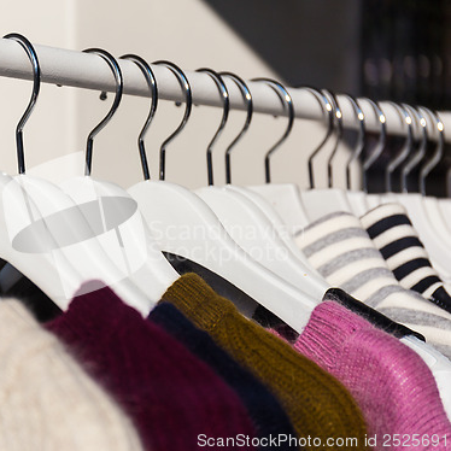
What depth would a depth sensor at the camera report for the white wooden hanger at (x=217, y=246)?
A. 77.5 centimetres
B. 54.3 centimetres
A.
